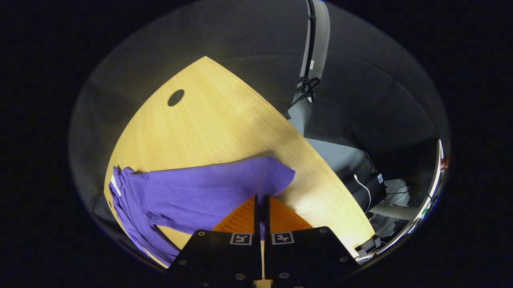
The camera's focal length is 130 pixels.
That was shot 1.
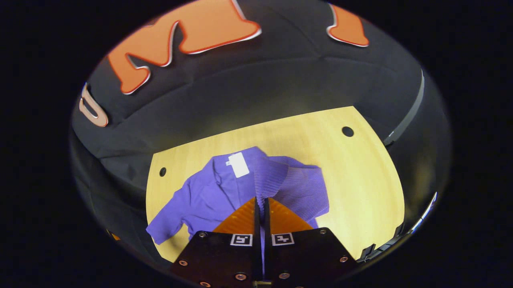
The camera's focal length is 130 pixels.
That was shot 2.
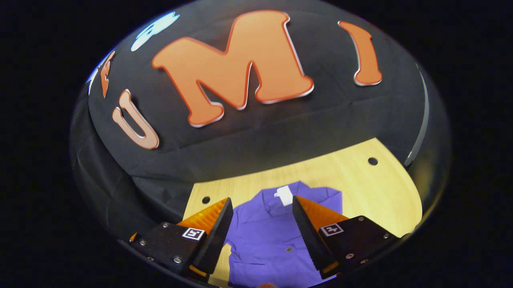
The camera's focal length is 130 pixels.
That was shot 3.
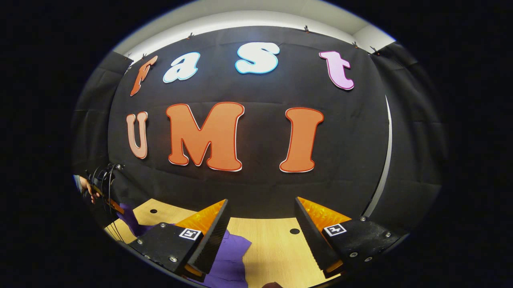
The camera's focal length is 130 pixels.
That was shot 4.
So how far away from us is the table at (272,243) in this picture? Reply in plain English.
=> Roughly 16.6 in.
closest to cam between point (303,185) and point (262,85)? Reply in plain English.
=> The closer one is point (262,85).
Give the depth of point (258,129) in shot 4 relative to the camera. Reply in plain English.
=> 18.2 in, roughly.
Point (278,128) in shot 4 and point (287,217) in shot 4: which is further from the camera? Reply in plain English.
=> It would be point (287,217) in shot 4.
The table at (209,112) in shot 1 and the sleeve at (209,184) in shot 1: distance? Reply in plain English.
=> ~5.4 in
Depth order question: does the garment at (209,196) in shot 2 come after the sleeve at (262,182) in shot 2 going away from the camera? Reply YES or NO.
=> YES.
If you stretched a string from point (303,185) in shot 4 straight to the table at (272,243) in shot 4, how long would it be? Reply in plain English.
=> About 13.8 in apart.
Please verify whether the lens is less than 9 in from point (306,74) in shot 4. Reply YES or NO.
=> NO.
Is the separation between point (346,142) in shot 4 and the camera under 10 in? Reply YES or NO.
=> NO.
